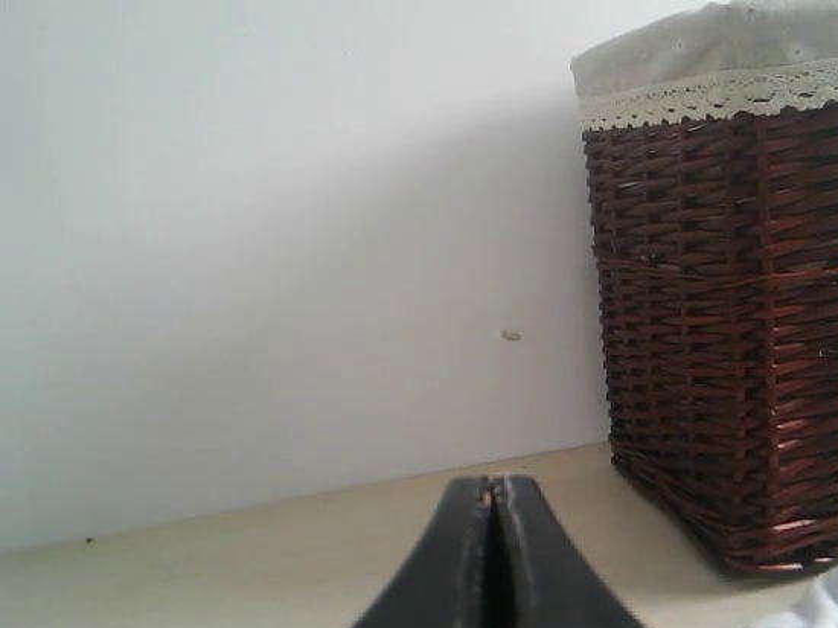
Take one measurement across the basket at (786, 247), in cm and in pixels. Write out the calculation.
Actual size ≈ 29.7 cm
Opposite edges: (778, 98), (790, 572)
Size in pixels = √((790 - 778)² + (572 - 98)²) = 474 px
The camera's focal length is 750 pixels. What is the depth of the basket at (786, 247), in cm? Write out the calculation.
Distance = focal length × actual size / size in pixels = 750 × 29.7 / 474 = 47.0 cm
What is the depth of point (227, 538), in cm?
63.6
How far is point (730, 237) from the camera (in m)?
0.446
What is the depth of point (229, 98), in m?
0.611
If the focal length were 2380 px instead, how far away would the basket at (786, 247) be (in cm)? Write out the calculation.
Distance = focal length × actual size / size in pixels = 2380 × 29.7 / 474 = 149.1 cm
